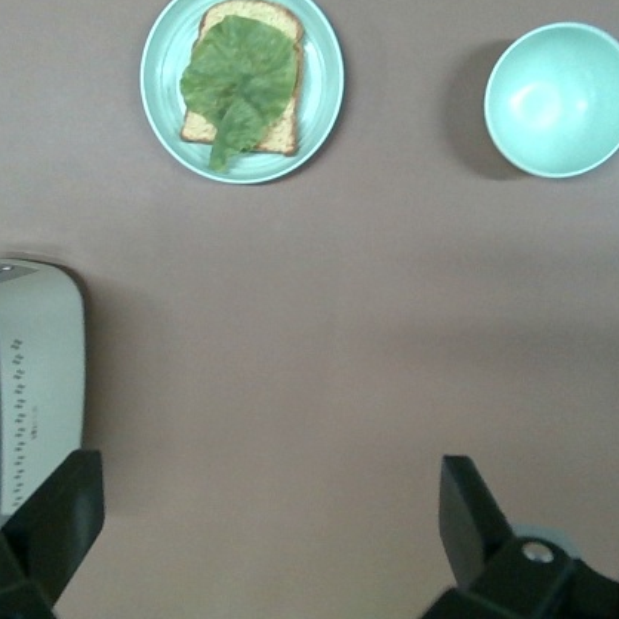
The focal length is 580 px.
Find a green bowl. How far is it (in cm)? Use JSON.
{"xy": [561, 96], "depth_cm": 55.2}
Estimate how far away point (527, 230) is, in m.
0.585
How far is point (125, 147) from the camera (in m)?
0.598
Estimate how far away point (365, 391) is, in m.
0.621
